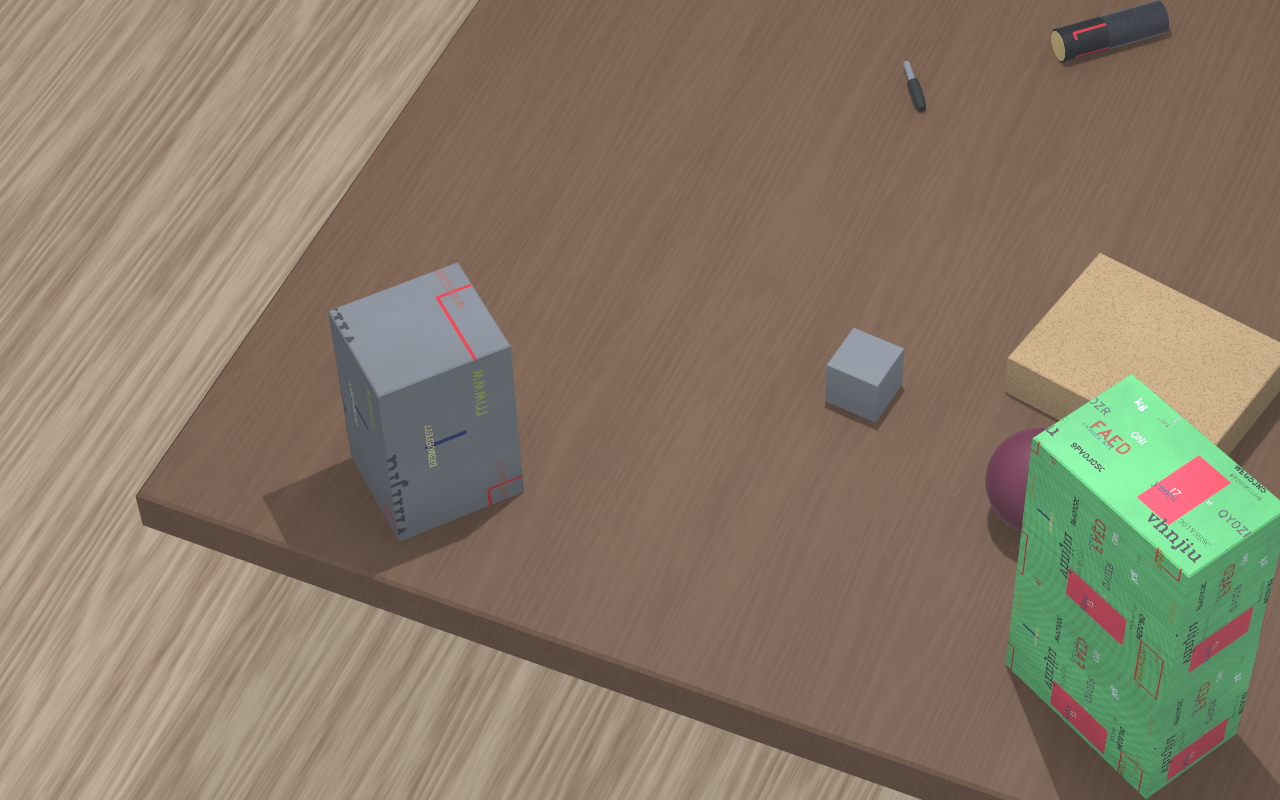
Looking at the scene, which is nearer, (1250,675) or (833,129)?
(1250,675)

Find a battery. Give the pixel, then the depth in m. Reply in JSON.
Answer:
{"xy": [1109, 31], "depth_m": 1.791}

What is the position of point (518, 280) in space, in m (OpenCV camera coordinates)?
(-0.070, -0.069, 1.697)

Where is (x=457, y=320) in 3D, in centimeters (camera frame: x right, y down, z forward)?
(-9.4, -4.1, 151.6)

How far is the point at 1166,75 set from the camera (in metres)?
1.79

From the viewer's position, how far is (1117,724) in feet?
4.75

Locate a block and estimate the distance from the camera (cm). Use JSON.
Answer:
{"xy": [864, 374], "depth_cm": 160.3}

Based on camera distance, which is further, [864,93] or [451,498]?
[864,93]

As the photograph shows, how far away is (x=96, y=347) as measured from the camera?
2699 mm

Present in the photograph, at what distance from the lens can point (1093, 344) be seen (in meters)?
1.61

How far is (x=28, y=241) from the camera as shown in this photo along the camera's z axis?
9.145 feet

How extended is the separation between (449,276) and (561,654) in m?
0.21

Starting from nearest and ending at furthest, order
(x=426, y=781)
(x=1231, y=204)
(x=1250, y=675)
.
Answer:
(x=1250, y=675) → (x=1231, y=204) → (x=426, y=781)

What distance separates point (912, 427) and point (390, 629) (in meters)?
0.96

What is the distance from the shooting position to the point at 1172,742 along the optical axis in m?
1.44

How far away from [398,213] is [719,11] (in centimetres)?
25.5

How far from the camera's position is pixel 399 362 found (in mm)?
1499

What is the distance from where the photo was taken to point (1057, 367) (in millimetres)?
1605

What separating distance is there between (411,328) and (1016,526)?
33.3cm
